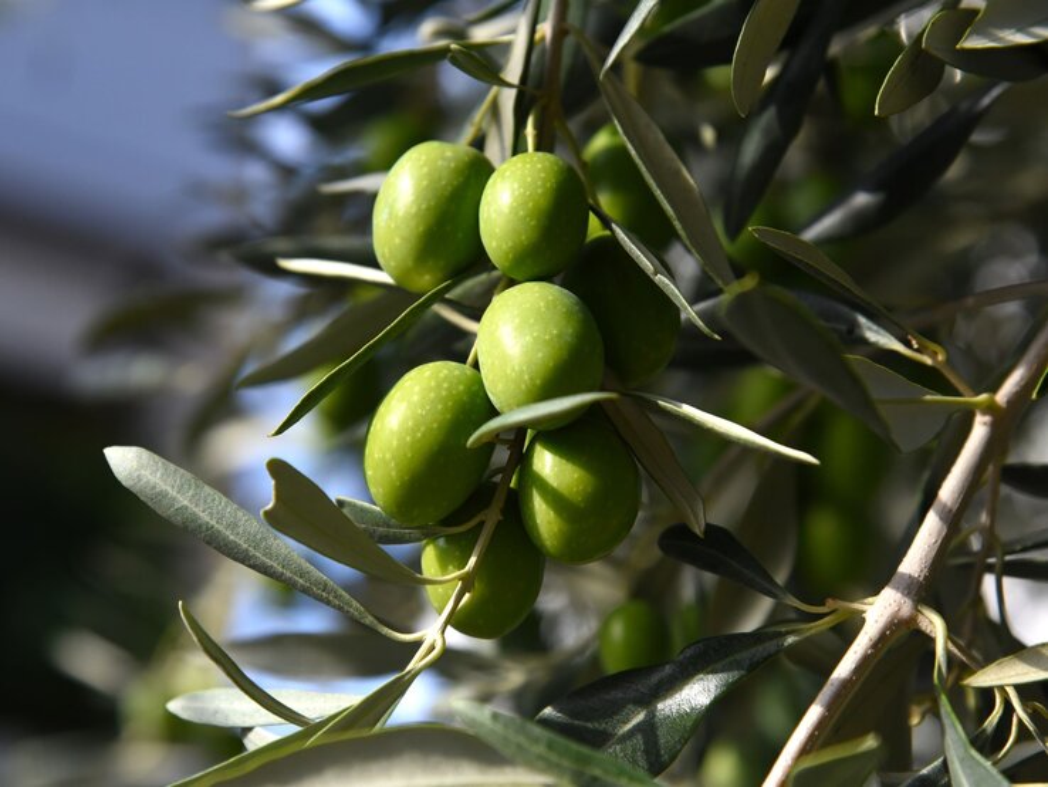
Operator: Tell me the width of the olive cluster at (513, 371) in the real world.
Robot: Measured across, the olive cluster at (513, 371) comes to 1.6 inches.
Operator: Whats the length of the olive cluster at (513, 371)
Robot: The longest side of the olive cluster at (513, 371) is approximately 2.6 inches.
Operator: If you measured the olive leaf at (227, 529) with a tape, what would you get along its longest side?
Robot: Physically, the olive leaf at (227, 529) is about 2.0 inches in length.
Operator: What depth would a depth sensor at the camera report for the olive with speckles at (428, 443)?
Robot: The olive with speckles at (428, 443) is at a depth of 10.6 inches.
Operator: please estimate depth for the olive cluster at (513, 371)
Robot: From where the picture was taken, the olive cluster at (513, 371) is about 10.4 inches away.
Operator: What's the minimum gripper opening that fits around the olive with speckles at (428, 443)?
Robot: A gripper closing on the olive with speckles at (428, 443) needs an opening of about 0.7 inches.
